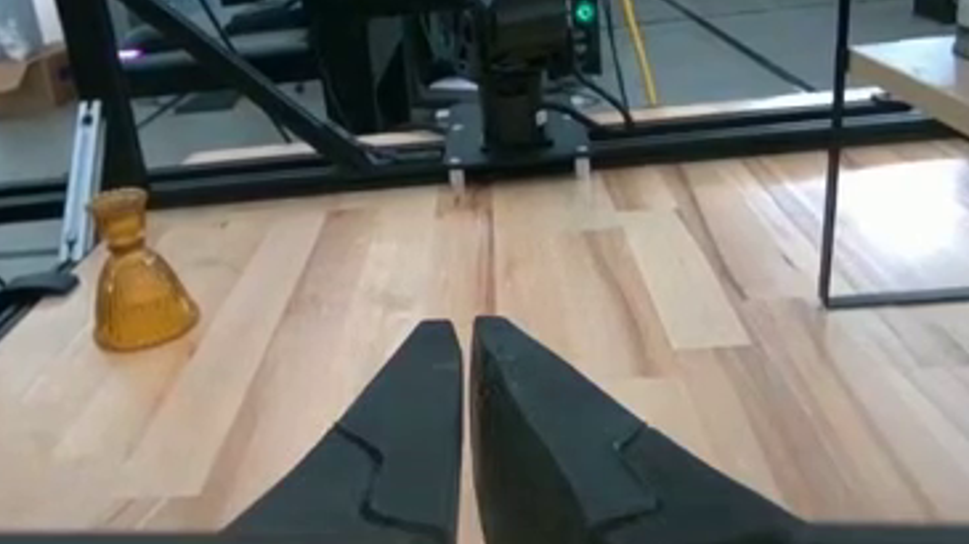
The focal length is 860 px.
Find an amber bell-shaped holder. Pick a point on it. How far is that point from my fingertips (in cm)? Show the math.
Where the fingertips would meet: pixel (467, 353), depth: about 10.9 cm
Amber bell-shaped holder: pixel (144, 306), depth: about 54.5 cm
Forward = object depth - fingertip depth = 54.5 - 10.9 = 43.6 cm
Right of the fingertips: about -16.2 cm
Down from the fingertips: about 4.5 cm
Total distance = sqrt(forward^2 + right^2 + down^2) = sqrt(43.6^2 + (-16.2)^2 + 4.5^2) = 46.7 cm
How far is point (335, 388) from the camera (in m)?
0.468
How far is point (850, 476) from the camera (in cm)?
35.2
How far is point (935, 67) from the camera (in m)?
0.374
